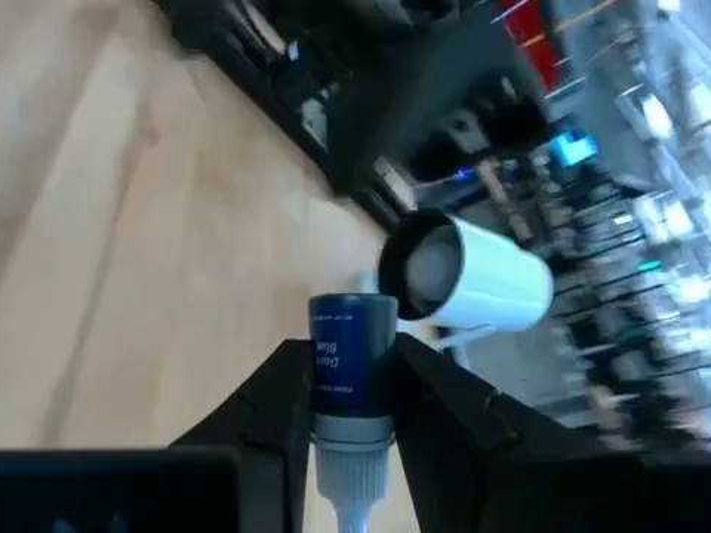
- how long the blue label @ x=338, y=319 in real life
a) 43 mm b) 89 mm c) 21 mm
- c) 21 mm
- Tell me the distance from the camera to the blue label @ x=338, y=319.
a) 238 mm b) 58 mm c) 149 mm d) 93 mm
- d) 93 mm
